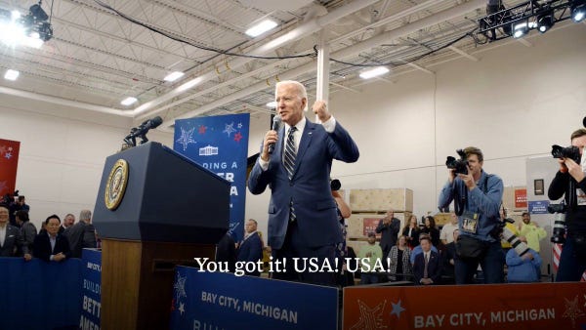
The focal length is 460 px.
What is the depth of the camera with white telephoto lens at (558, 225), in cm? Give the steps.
Opposite edges: (556, 203), (556, 243)
True size ≈ 28.8 cm
Size in the image = 243 − 203 = 40 px
Depth = focal length × true size / size in the image = 460 × 28.8 / 40 = 331.2 cm
